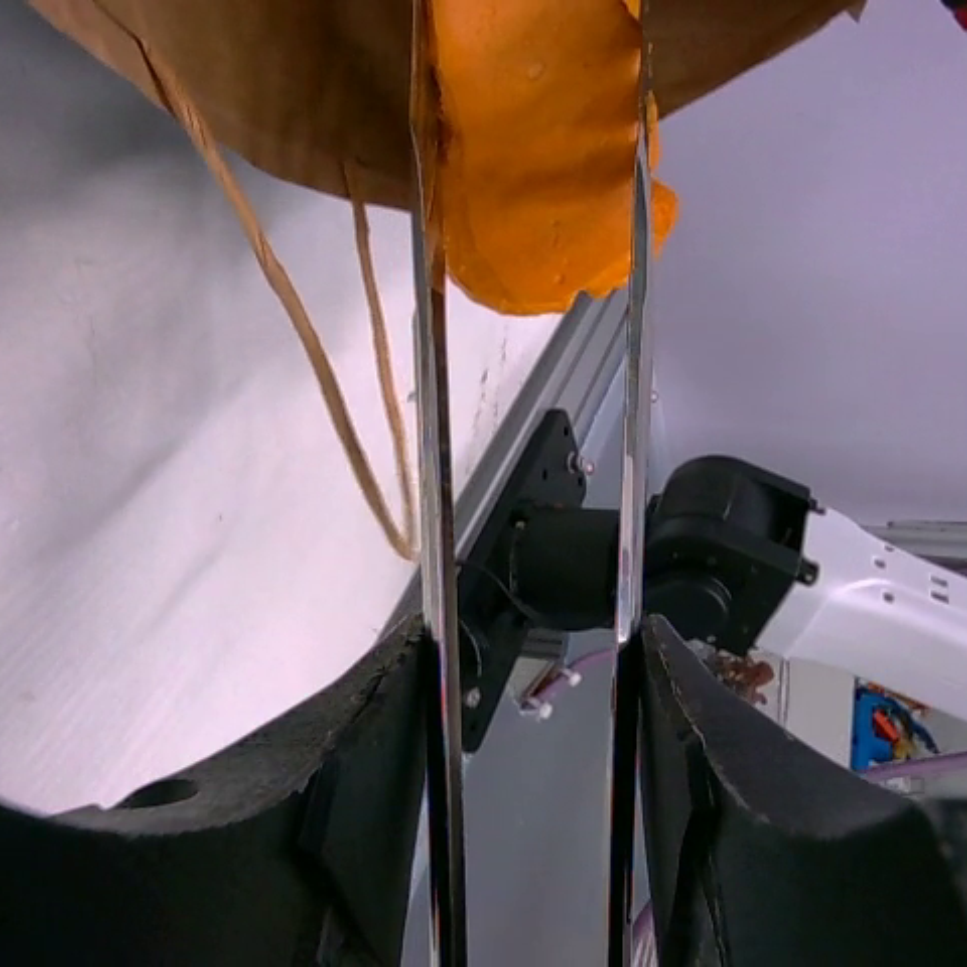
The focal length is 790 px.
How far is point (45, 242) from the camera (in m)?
0.188
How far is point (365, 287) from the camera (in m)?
0.300
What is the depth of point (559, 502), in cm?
46.6
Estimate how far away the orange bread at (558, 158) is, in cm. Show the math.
Physical span ~ 4.7 cm
Edge pixels: (438, 158), (633, 158)
Apparent span = 633 - 438 = 195 px
Distance from the camera = focal length * physical span / apparent span = 790 * 4.7 / 195 = 19.0 cm
